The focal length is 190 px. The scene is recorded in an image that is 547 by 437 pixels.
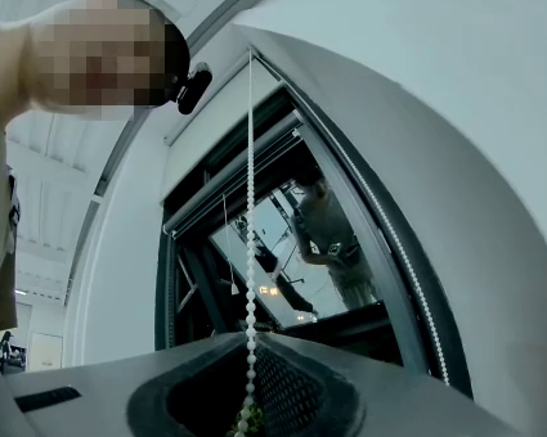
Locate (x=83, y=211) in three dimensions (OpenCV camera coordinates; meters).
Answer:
(-1.975, -0.125, 1.502)

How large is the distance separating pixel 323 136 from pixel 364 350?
894mm

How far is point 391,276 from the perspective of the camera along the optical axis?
283 mm

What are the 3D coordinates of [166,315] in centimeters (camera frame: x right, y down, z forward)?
(-38.8, 35.3, 59.5)

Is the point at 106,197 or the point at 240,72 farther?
the point at 106,197

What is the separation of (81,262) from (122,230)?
2.74 metres

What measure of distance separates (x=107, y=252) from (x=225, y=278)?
22.05 inches

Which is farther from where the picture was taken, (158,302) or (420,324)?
(158,302)

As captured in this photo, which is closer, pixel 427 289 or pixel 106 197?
pixel 427 289

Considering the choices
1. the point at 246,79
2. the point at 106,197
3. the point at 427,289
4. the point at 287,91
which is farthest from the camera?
the point at 106,197

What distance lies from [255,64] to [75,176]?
5.985 feet

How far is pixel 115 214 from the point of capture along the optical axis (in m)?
0.64

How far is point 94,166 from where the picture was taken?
124.5 cm

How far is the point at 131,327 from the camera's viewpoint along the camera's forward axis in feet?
1.60

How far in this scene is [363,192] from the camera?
0.34 m

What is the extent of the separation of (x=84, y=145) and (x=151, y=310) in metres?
1.63

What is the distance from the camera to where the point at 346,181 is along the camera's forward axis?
0.40m

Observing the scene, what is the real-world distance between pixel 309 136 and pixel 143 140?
1.01 meters

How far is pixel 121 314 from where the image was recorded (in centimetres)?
48.2

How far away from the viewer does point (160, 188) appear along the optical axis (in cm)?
92.6

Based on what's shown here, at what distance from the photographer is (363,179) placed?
339 mm

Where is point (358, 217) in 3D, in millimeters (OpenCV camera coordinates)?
(159, -3, 355)

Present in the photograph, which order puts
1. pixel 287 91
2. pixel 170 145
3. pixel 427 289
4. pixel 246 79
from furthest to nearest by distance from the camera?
1. pixel 170 145
2. pixel 246 79
3. pixel 287 91
4. pixel 427 289
